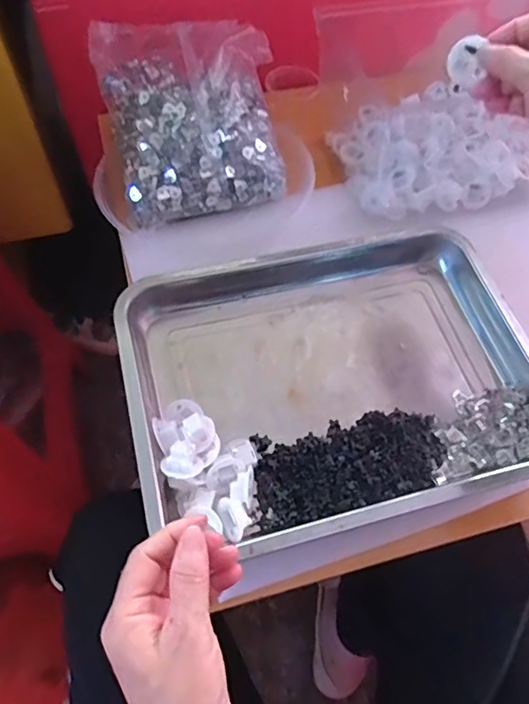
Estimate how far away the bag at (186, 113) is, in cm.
61.0
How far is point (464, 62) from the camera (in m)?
0.425
